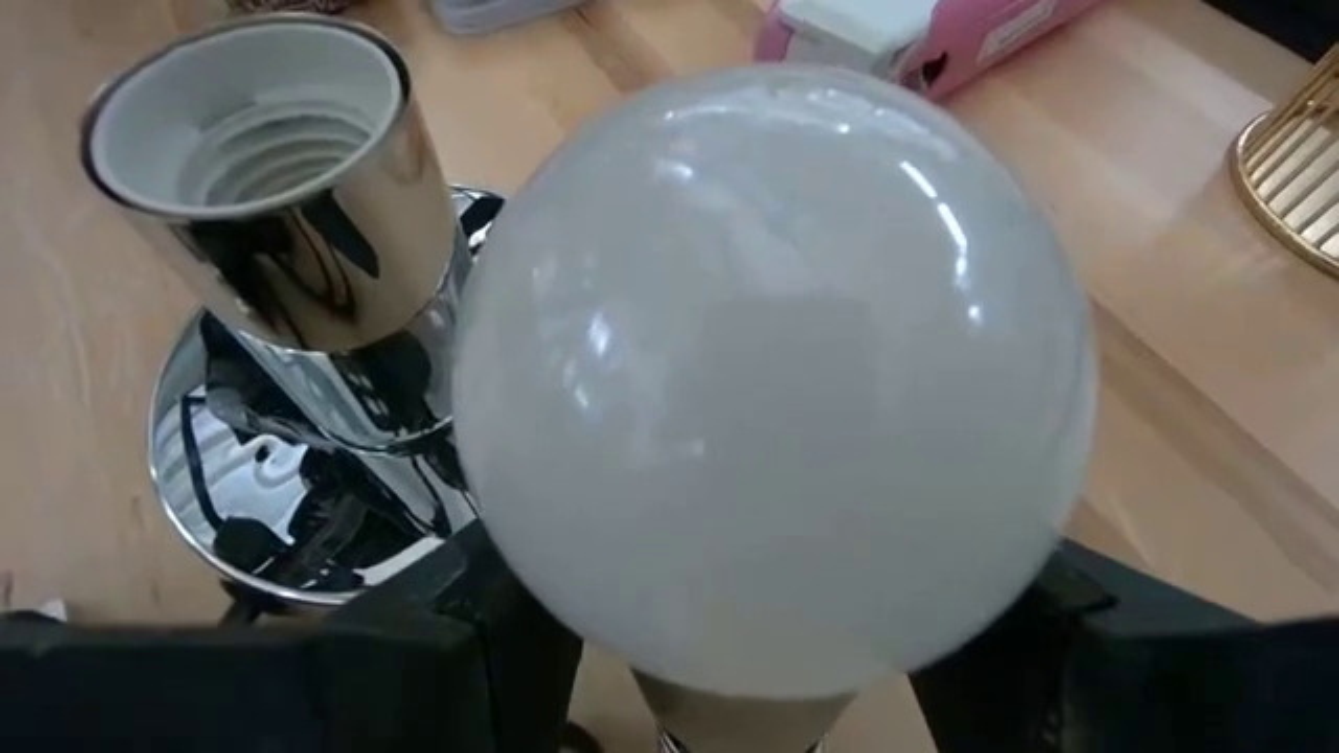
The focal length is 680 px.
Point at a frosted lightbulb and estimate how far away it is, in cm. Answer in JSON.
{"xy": [775, 377], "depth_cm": 5.3}
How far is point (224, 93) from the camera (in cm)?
9.4
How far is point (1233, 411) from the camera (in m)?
0.149
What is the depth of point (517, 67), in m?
0.213
